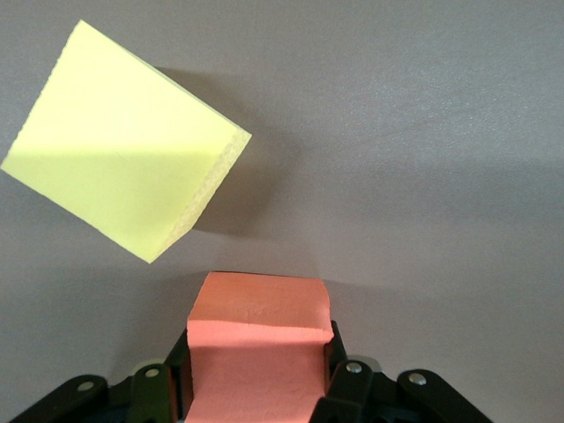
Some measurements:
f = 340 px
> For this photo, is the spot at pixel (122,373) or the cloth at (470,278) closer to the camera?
not in the image
> Can you tell how far the spot at pixel (315,146) is from the camera, in cm?
17.6cm
> Need the closer of the spot at pixel (279,86) and the spot at pixel (299,343) to the camera.
the spot at pixel (299,343)
> Point to the orange block, then give the depth in cm.
(259,347), 13.1cm
